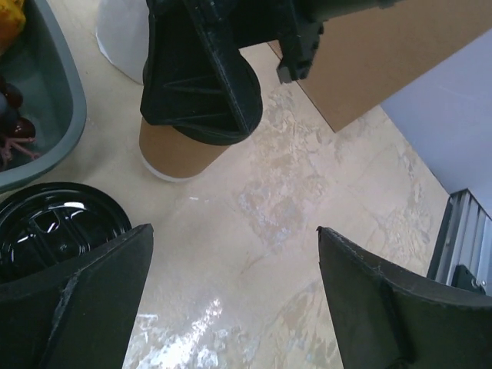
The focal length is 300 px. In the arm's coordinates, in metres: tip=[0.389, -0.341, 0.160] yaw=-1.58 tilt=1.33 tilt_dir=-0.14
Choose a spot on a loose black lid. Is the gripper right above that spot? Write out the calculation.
Loose black lid: at (54, 223)
Spot straight below the gripper: (165, 279)
Error right in the picture ~ -0.089 m
Error up in the picture ~ 0.027 m
Picture right, in the arm's axes = (cos(yaw), sin(yaw)) = (cos(-1.58), sin(-1.58)) = (-0.009, -1.000)
Picture up, in the arm's axes = (-sin(yaw), cos(yaw)) = (1.000, -0.009)
Move = error right * picture right + error up * picture up = -0.089 * (-0.009, -1.000) + 0.027 * (1.000, -0.009) = (0.028, 0.089) m
Target = tip + move = (0.389, -0.341) + (0.028, 0.089) = (0.417, -0.252) m
Length of the move = sqrt(0.028**2 + 0.089**2) = 0.093 m
Lined up (within 0.02 m)? 0.093 >= 0.02, so no
